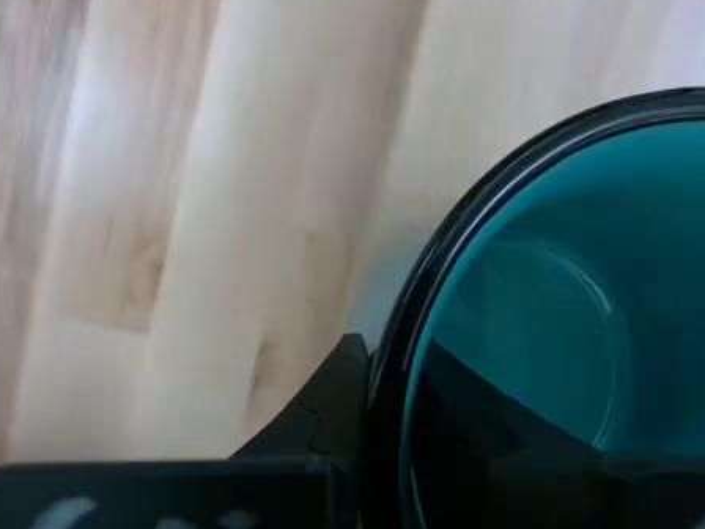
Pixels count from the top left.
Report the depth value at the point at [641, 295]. around 5.6 inches
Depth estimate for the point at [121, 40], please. around 7.2 inches
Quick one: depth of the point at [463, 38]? around 8.5 inches
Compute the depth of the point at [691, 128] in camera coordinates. around 3.4 inches
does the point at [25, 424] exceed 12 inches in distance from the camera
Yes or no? no
